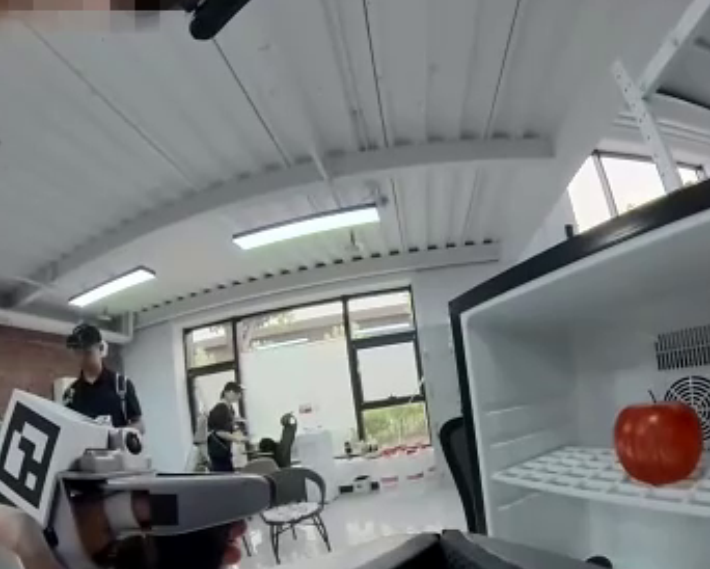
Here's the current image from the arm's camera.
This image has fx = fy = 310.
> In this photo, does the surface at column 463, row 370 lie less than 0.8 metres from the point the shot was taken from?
Yep
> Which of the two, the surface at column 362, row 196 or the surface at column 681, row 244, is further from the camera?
The surface at column 362, row 196
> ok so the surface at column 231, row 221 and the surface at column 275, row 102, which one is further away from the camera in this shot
The surface at column 231, row 221
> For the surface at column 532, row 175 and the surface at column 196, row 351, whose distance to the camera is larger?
The surface at column 196, row 351
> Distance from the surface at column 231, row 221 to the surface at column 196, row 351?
2.30 metres
